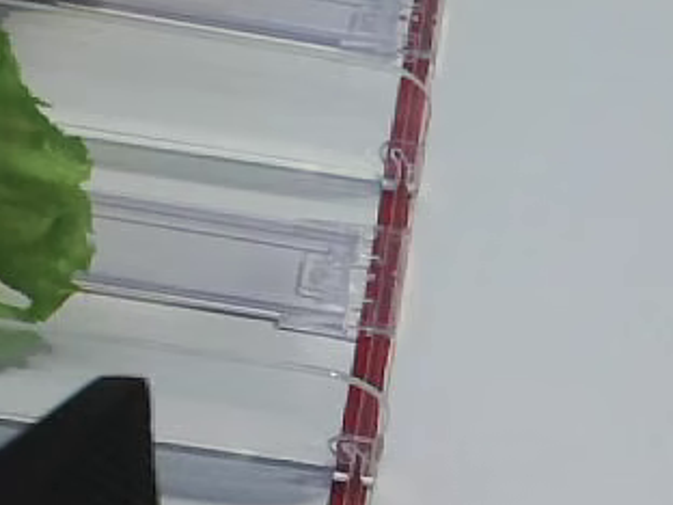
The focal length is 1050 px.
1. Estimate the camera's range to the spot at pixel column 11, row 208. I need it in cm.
30.8
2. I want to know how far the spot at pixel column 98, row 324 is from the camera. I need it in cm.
35.5
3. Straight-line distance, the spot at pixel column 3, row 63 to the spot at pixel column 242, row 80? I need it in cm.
12.3
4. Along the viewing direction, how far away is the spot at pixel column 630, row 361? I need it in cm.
36.1
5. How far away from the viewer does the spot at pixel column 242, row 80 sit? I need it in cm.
42.2
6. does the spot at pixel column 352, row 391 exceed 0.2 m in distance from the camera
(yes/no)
Yes
